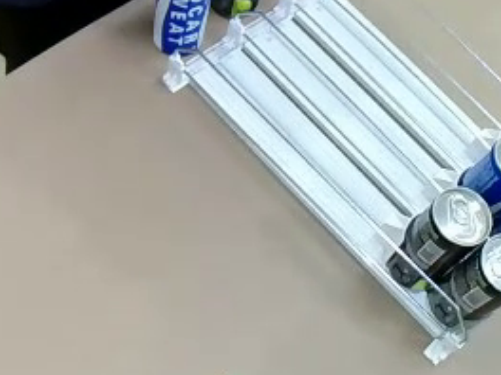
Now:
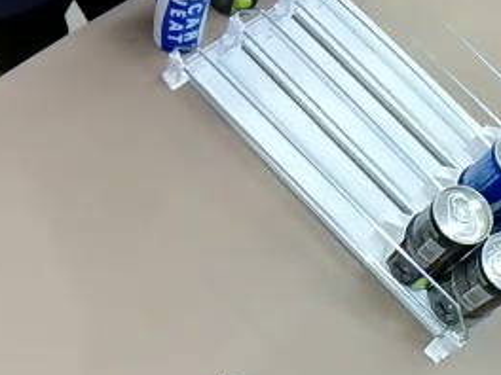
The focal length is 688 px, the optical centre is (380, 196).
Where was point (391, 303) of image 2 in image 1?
[391, 305]
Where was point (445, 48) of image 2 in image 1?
[444, 50]
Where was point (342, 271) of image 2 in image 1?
[342, 273]
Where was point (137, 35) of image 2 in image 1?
[138, 37]
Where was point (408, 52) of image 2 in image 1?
[408, 54]
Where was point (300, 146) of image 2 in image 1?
[300, 148]
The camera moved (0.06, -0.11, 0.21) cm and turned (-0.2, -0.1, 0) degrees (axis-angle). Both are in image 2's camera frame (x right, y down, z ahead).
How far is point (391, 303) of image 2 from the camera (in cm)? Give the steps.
Same point in image 1: (391, 305)
Lens distortion: small
Corrected for the turn = (391, 305) rotated by (0.2, 0.1, 0) degrees = (392, 303)
Shift in x = 392 − 391 = 1 px, too small to triangulate
Depth ≈ 62.9 cm
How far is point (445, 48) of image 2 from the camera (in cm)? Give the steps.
Same point in image 1: (444, 50)
Lens distortion: small
Corrected for the turn = (444, 50) rotated by (0.2, 0.1, 0) degrees = (445, 47)
Shift in y = 47 − 48 = -1 px, too small to triangulate
Depth ≈ 78.2 cm
